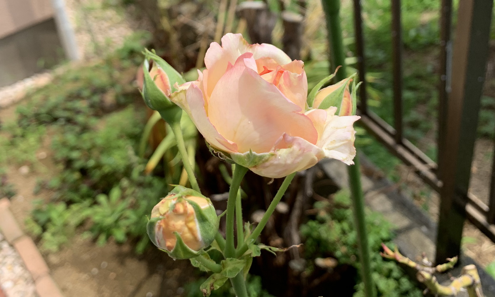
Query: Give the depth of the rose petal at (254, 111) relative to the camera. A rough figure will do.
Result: 195 mm.
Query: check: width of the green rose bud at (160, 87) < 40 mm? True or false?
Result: True.
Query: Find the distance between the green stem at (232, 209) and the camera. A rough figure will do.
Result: 219 mm.
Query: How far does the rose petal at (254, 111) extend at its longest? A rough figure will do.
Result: 42 mm.
